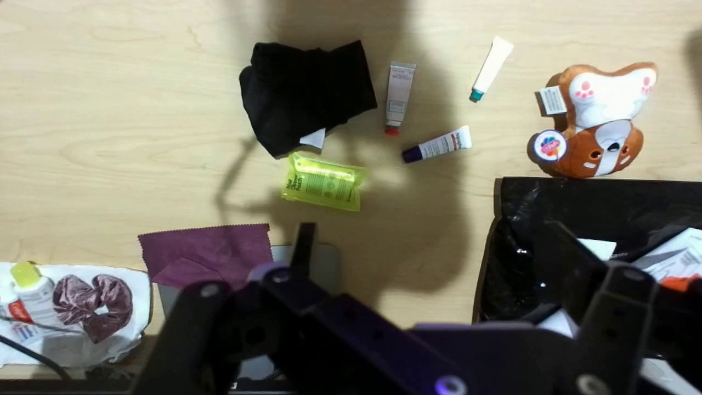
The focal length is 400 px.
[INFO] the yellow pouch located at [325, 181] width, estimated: 5.6 centimetres
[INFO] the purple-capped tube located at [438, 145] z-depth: 47.4 centimetres
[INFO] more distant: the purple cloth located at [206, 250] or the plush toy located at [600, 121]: the purple cloth
